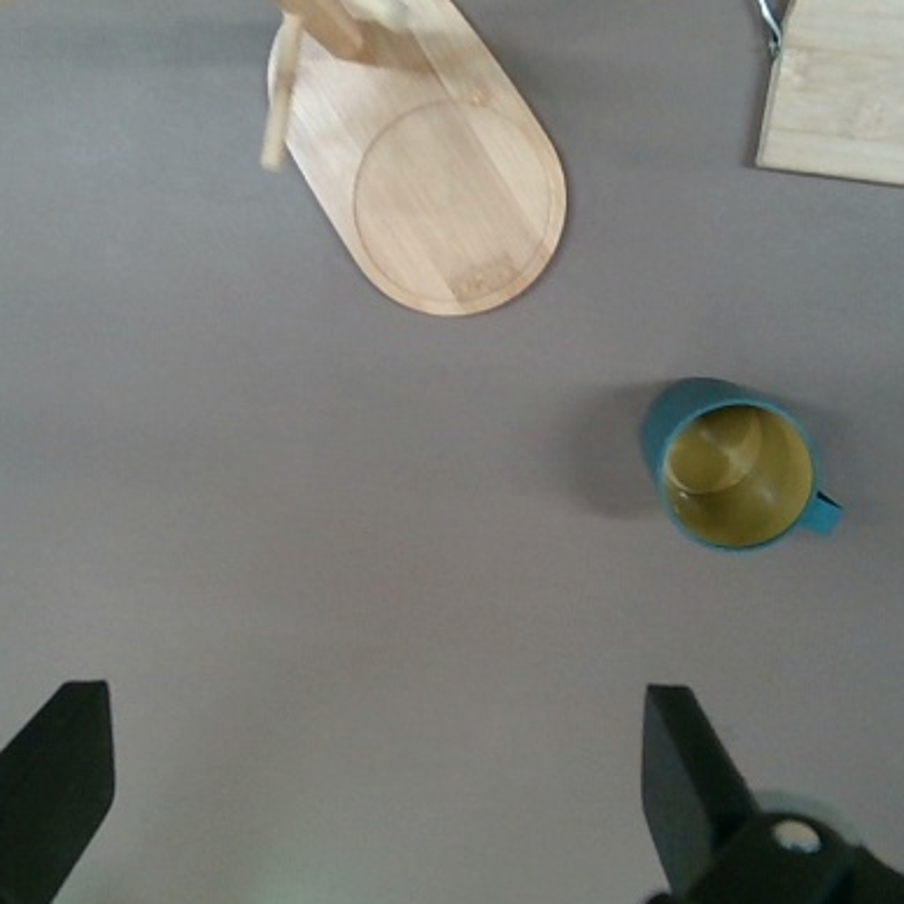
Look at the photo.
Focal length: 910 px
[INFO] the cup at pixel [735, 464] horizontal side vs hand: Right
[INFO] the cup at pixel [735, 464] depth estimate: 556 mm
